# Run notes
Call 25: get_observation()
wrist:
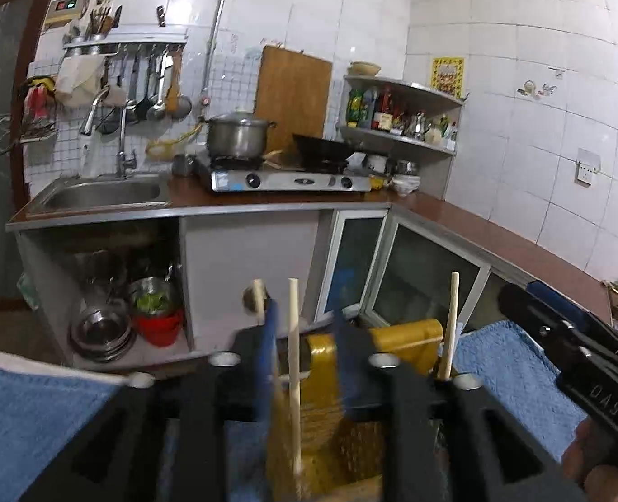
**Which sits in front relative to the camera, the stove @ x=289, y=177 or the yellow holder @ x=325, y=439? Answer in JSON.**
{"value": "yellow holder"}

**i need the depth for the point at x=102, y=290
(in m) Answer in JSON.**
{"value_m": 1.032}

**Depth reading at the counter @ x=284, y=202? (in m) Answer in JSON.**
{"value_m": 0.948}

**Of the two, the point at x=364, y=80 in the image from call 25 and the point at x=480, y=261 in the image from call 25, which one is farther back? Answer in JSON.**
{"value": "point at x=364, y=80 in the image from call 25"}

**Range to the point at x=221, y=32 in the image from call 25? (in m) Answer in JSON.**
{"value_m": 0.990}

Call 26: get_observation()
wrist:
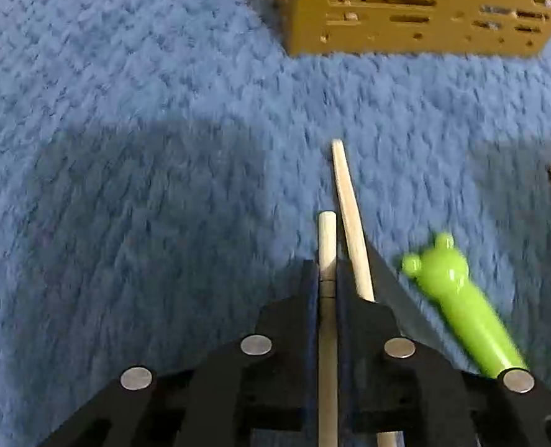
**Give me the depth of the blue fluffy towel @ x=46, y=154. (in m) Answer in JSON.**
{"value_m": 0.139}

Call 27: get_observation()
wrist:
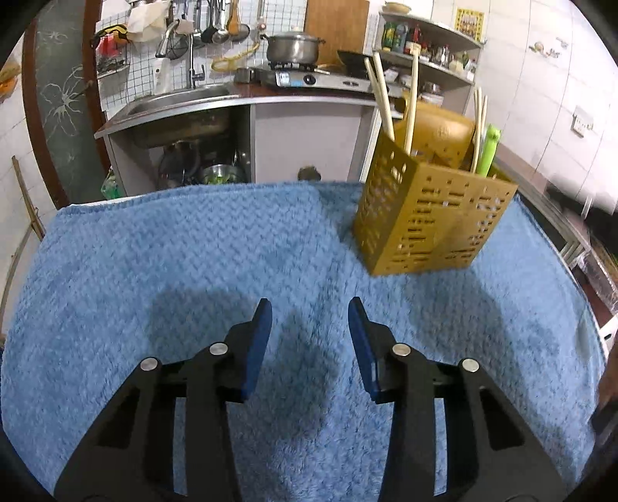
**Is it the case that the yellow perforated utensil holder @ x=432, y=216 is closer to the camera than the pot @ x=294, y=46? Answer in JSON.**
{"value": true}

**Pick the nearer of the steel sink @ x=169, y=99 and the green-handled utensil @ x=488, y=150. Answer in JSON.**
{"value": "green-handled utensil"}

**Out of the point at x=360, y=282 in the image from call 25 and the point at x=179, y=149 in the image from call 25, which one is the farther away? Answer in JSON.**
{"value": "point at x=360, y=282 in the image from call 25"}

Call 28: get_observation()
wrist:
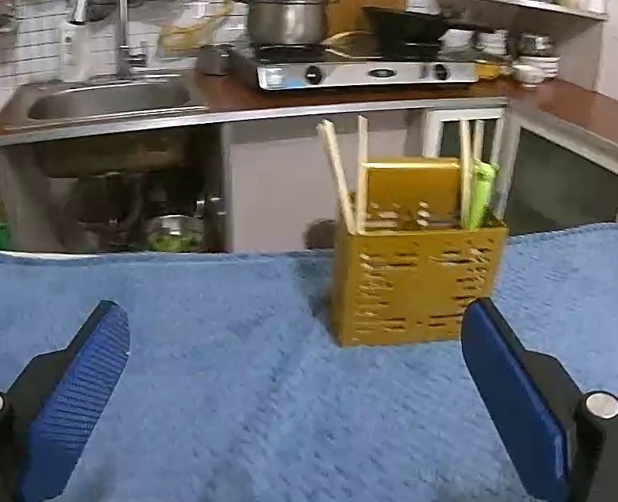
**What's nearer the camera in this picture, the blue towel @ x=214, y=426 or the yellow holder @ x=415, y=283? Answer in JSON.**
{"value": "blue towel"}

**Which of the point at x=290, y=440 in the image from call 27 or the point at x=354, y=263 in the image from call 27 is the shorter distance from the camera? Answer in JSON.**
{"value": "point at x=290, y=440 in the image from call 27"}

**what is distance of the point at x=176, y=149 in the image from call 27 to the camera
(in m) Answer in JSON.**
{"value_m": 1.115}

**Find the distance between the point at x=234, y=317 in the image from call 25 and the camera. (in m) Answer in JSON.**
{"value_m": 1.153}

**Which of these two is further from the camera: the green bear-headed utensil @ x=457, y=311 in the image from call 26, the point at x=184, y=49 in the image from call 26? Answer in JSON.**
{"value": "point at x=184, y=49 in the image from call 26"}

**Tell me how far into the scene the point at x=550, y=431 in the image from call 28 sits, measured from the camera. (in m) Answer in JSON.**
{"value_m": 0.071}

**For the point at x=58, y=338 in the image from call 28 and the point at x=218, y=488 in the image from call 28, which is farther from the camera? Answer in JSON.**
{"value": "point at x=58, y=338 in the image from call 28"}

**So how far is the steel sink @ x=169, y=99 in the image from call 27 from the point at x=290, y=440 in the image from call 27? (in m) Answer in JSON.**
{"value_m": 1.175}

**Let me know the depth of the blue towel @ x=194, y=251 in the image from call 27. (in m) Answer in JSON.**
{"value_m": 0.236}

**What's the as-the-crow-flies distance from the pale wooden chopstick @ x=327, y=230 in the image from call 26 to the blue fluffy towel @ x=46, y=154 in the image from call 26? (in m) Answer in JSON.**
{"value_m": 0.118}

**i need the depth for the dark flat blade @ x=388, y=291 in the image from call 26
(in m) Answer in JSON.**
{"value_m": 0.126}

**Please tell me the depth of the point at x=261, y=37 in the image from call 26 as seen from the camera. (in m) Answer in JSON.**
{"value_m": 0.163}

